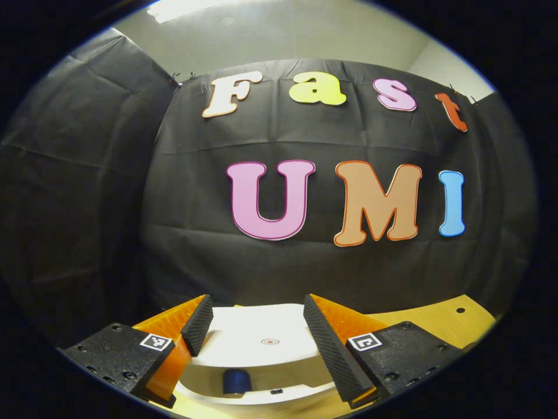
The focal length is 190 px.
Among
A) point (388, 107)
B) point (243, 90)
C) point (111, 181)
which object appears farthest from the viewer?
point (243, 90)

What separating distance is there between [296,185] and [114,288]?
80.3 centimetres

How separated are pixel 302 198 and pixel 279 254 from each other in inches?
8.79

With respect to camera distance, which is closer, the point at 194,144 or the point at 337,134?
the point at 337,134

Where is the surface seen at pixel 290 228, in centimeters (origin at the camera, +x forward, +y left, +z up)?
(59.3, -3.7, -7.0)

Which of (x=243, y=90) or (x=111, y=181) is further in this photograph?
(x=243, y=90)

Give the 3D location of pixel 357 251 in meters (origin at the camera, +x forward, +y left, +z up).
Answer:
(0.563, -0.264, -0.155)

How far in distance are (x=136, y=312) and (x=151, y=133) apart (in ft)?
3.05

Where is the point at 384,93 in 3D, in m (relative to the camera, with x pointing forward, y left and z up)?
(0.519, -0.452, 0.534)

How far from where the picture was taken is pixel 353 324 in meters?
0.09

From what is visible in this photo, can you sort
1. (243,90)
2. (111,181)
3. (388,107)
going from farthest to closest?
(243,90) > (388,107) > (111,181)

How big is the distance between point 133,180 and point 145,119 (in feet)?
1.02

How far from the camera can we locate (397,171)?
520 millimetres

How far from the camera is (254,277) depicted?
2.014 ft

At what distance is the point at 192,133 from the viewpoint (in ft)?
2.17

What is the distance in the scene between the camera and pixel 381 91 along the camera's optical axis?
0.52 meters

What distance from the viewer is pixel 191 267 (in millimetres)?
649

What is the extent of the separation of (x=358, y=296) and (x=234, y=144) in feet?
2.58

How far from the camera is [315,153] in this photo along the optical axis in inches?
22.74

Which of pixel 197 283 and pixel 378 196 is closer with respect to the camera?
pixel 378 196

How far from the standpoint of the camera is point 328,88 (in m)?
0.57

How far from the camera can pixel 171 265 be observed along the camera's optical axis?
65.1 centimetres

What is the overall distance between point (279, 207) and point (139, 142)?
2.131 ft
